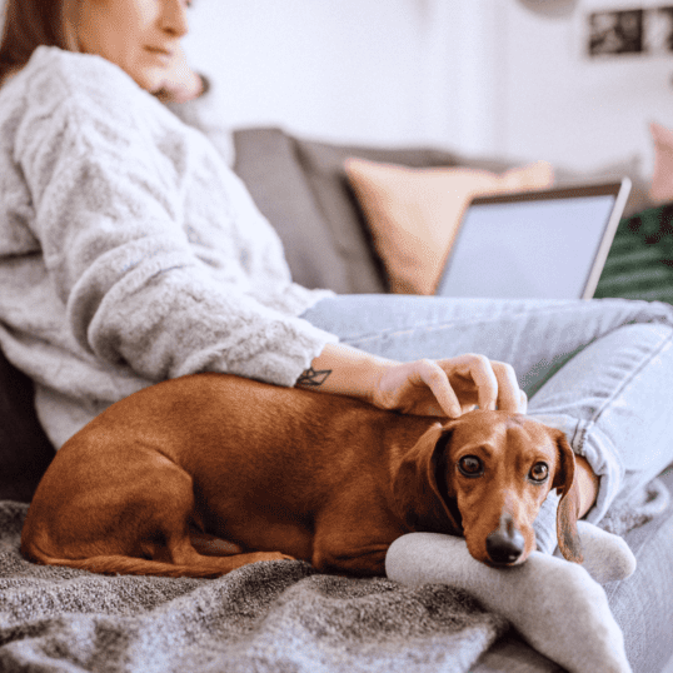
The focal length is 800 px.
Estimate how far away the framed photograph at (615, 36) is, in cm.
341.8
